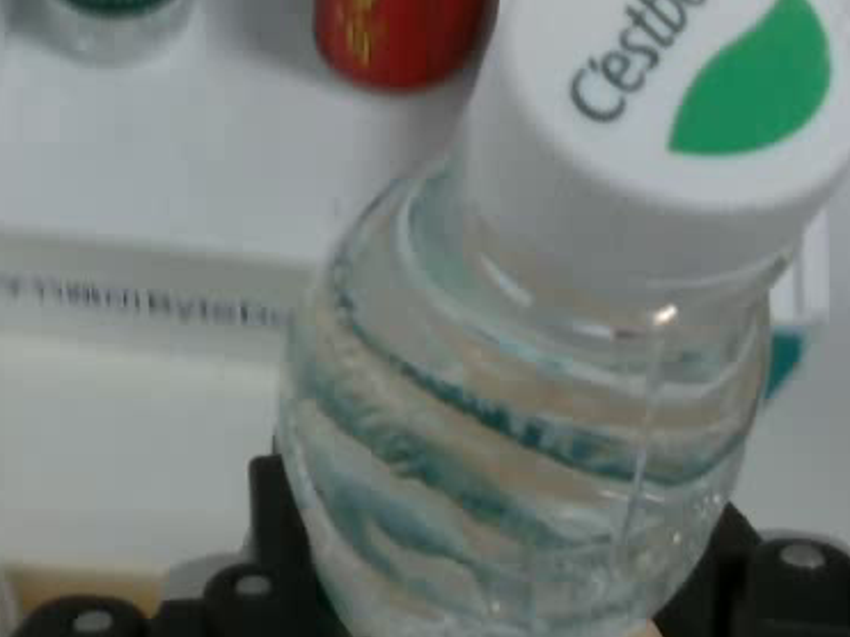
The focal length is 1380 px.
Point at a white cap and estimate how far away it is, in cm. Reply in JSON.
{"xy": [667, 111], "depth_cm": 11.1}
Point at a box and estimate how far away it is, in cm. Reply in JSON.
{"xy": [159, 202], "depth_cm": 52.3}
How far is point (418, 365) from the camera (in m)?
0.139
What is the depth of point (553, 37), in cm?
11.4
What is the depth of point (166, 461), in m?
0.480
